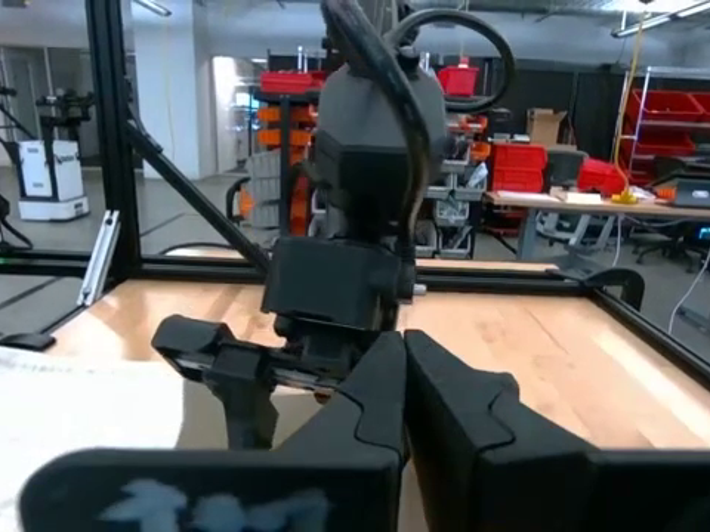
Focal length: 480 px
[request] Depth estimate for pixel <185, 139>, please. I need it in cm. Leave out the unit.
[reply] 460.0
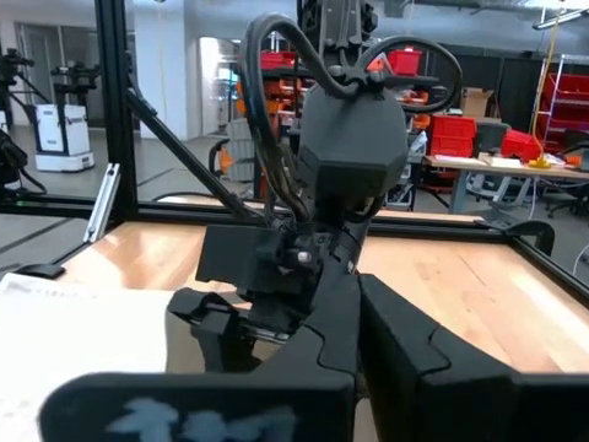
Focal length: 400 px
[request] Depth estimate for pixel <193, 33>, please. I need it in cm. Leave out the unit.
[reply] 451.7
